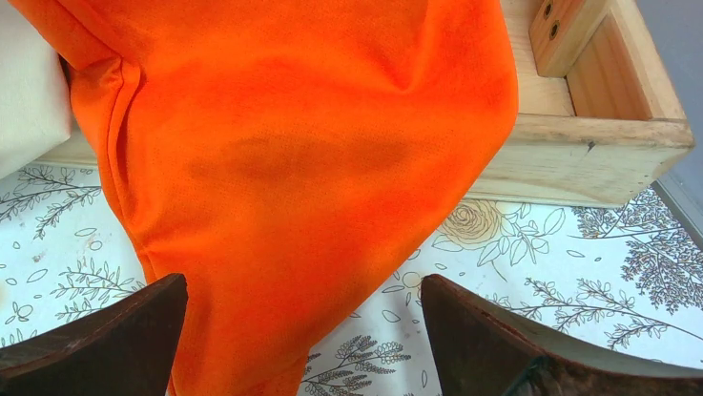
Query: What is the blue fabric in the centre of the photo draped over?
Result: The fabric in the centre is orange rather than blue, and it is draped over the edge of a wooden box.
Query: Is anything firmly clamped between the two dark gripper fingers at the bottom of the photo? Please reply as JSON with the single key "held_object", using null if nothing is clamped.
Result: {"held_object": null}
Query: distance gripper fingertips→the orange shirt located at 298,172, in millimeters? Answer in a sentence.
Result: From the fingertips, the distance to the orange shirt located at 298,172 comes to 66 mm.
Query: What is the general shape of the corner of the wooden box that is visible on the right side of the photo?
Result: Roughly a right angle
